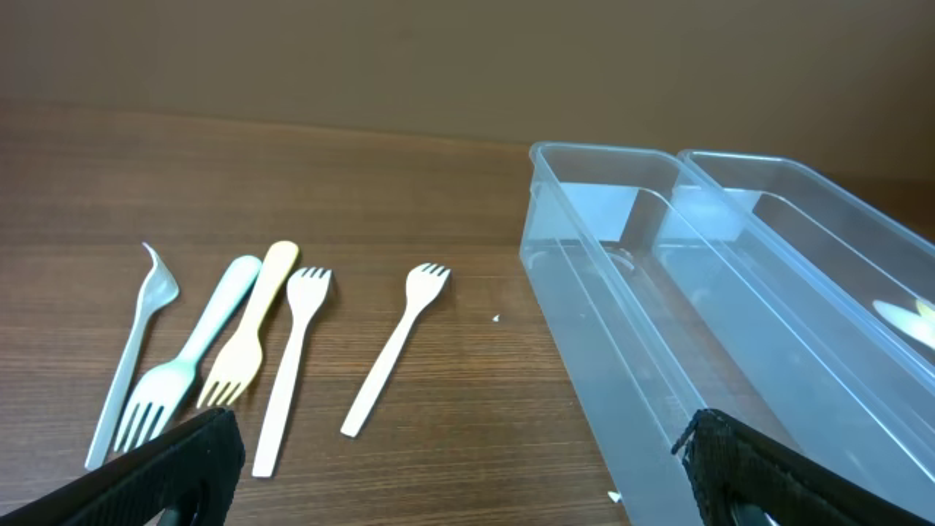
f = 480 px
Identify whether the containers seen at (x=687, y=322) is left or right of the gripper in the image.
Right for the containers seen at (x=687, y=322).
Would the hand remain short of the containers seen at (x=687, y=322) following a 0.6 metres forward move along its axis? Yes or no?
No.
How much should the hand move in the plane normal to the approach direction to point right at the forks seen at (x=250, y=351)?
It's 0.131 metres left and 0.101 metres down in the gripper's frame.
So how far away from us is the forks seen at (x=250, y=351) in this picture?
I'd estimate 0.285 metres.
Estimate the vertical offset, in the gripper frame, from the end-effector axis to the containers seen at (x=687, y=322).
Move the gripper 0.136 metres down.
